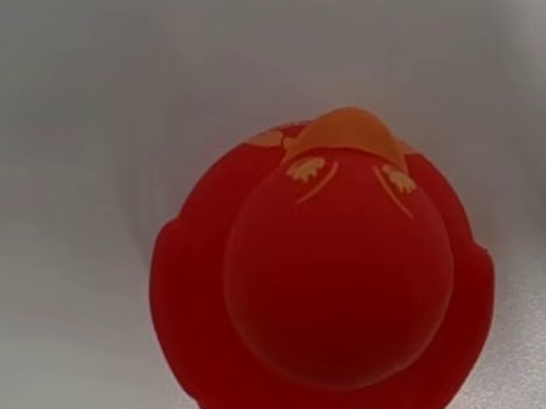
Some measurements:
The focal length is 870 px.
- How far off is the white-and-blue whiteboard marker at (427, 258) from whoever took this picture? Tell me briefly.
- I don't see any white-and-blue whiteboard marker in this image.
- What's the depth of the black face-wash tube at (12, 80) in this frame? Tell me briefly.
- I don't see a black face-wash tube.
